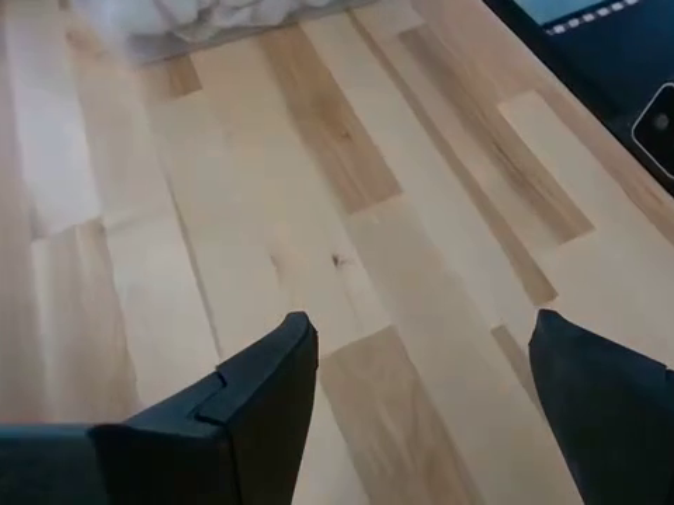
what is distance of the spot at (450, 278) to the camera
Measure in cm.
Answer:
24.9 centimetres
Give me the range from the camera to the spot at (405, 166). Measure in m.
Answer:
0.290 metres
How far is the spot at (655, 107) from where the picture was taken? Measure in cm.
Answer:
24.1 centimetres
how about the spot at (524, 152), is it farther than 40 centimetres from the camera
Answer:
no
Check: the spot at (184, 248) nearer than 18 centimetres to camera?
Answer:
no
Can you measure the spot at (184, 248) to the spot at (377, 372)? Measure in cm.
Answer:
13.8 centimetres
